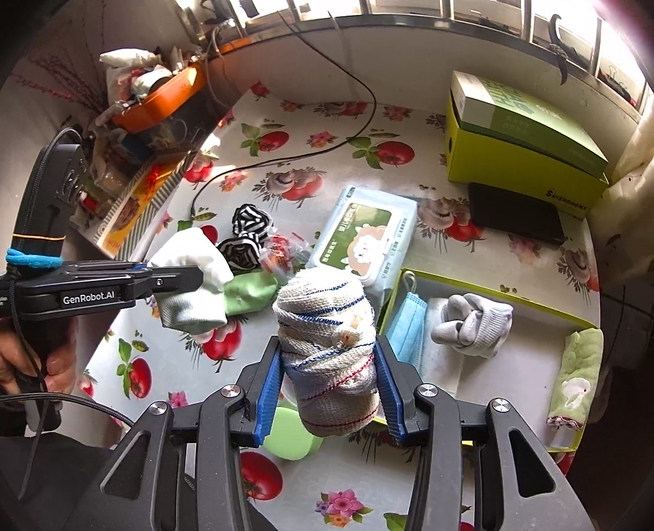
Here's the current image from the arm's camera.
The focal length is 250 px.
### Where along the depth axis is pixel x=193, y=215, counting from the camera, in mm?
410 mm.

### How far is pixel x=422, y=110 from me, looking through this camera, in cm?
40.4 cm.

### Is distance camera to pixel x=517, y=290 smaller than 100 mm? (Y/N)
N.

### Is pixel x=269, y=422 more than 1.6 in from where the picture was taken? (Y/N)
Y.

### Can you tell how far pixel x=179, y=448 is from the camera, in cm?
5.9 cm.

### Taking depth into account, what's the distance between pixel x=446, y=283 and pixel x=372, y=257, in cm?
8.6 cm.

